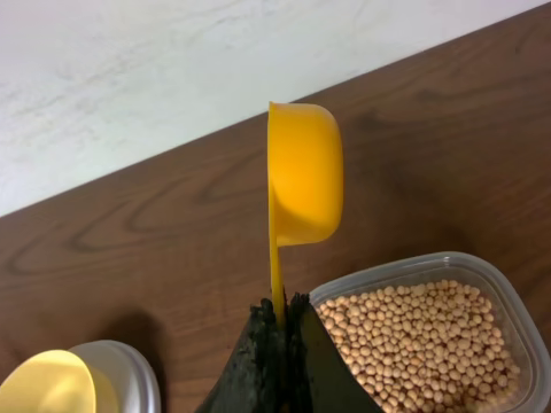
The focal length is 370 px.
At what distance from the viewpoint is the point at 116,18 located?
0.39 meters

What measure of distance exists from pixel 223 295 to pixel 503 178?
30.8 centimetres

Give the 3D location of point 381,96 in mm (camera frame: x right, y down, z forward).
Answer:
(134, -138, 469)

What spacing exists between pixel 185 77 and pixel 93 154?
0.18 metres

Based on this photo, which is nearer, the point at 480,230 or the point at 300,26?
the point at 480,230

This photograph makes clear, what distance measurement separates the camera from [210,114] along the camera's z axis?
0.51 meters

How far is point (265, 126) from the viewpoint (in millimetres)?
507

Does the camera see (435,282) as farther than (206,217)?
No

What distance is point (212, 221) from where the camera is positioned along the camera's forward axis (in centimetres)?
45.2

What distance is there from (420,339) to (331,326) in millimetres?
66

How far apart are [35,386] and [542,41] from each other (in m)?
0.65

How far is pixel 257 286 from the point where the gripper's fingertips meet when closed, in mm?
300

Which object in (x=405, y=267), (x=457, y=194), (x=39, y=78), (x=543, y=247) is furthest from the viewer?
(x=39, y=78)

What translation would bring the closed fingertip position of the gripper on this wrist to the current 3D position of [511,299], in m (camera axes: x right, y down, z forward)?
(0.158, 0.028, 0.152)

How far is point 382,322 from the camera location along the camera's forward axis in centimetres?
28.2

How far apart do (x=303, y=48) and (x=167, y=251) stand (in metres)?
0.30

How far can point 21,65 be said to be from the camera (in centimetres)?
40.5

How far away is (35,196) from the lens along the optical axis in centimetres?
56.8

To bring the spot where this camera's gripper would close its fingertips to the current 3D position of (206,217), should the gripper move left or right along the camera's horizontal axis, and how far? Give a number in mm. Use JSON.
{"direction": "left", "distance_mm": 85}

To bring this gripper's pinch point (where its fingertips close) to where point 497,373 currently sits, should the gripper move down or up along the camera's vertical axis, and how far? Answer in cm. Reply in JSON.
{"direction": "down", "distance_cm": 8.0}

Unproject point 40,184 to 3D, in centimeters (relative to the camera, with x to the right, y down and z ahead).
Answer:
(-34.9, -3.3, 54.8)

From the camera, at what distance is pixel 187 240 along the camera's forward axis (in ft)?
1.48

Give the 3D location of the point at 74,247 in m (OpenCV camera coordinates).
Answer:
(-0.275, 0.056, 0.505)

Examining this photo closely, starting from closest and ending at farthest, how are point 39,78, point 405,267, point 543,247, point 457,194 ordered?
point 405,267, point 543,247, point 457,194, point 39,78

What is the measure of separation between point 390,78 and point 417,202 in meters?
0.19

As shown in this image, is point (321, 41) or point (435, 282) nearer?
point (435, 282)

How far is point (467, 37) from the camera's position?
1.562 feet
